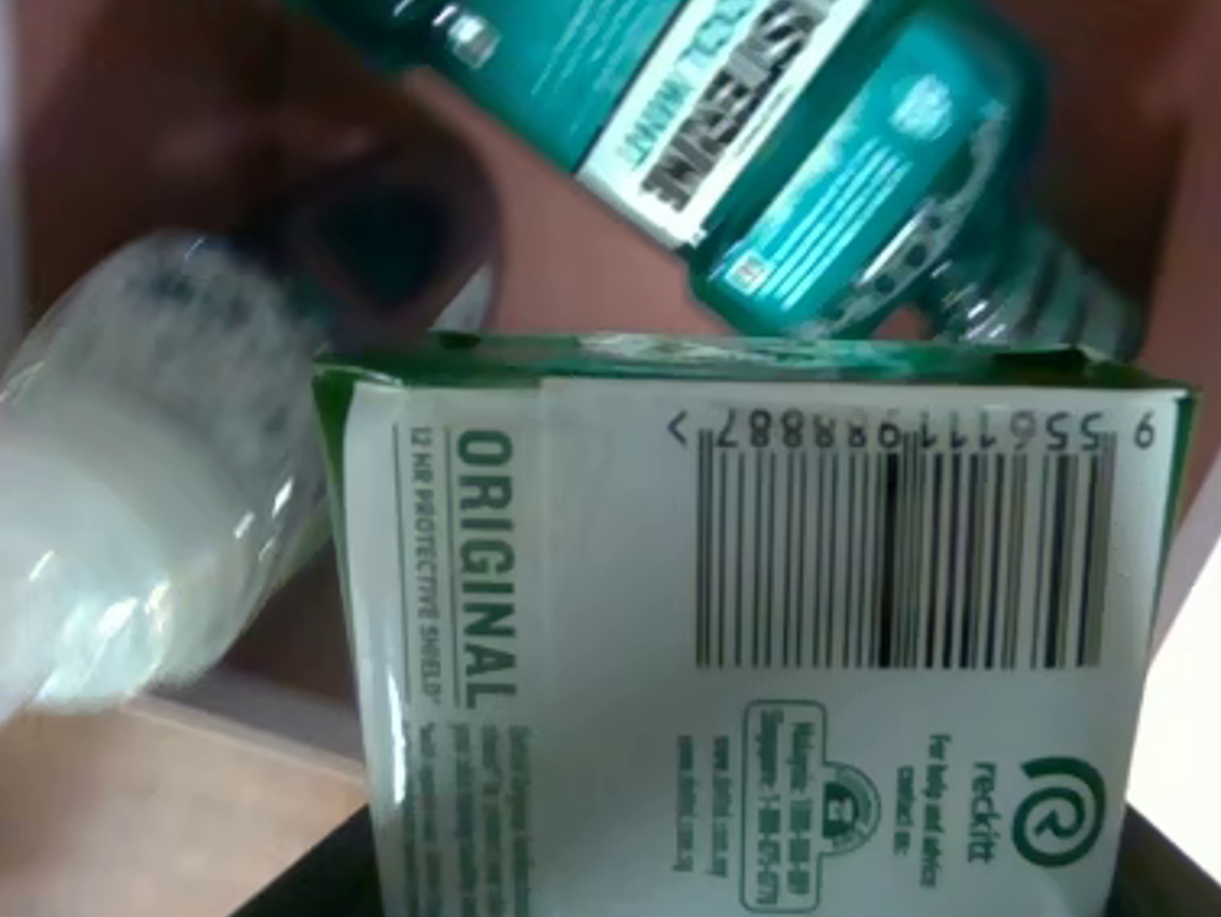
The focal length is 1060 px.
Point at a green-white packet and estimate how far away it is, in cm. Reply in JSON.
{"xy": [749, 571], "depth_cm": 6.5}
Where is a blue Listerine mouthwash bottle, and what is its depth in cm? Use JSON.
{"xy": [772, 85], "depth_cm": 18.4}
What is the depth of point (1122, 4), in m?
0.20
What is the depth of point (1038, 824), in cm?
7.0
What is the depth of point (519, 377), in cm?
6.3
